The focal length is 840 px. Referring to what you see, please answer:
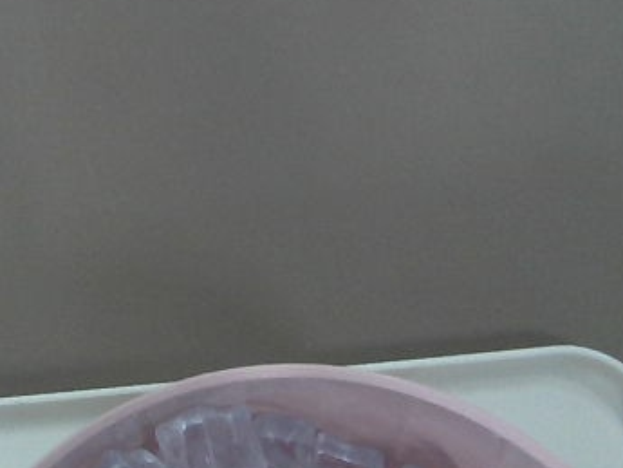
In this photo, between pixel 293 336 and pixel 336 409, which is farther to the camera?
pixel 293 336

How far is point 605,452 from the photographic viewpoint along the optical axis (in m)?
0.312

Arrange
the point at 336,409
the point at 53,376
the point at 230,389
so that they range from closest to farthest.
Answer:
the point at 230,389 → the point at 336,409 → the point at 53,376

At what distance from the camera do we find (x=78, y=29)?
1.083 feet

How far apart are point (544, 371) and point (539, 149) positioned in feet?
0.277

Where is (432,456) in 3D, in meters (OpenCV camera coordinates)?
(0.036, 0.067, 0.258)

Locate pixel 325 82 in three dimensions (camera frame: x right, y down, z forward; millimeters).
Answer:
(5, -60, 333)

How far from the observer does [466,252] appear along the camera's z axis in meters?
0.325

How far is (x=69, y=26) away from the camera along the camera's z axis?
0.330 meters

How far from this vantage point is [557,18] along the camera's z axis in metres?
0.342

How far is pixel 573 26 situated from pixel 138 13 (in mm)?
172

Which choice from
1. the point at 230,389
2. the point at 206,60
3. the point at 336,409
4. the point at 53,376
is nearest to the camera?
the point at 230,389

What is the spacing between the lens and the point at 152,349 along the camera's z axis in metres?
0.311

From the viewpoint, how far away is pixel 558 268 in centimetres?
32.6

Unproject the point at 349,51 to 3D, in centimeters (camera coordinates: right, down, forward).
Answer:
(1.5, -7.2, 33.5)

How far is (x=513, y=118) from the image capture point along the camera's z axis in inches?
13.17

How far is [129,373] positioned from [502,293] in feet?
0.469

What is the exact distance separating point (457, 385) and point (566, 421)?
0.040 m

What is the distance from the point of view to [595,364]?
1.023ft

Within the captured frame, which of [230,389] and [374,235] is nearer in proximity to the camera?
[230,389]

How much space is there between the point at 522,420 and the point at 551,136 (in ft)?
0.354

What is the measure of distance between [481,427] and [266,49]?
174mm

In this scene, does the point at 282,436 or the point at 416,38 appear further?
the point at 416,38
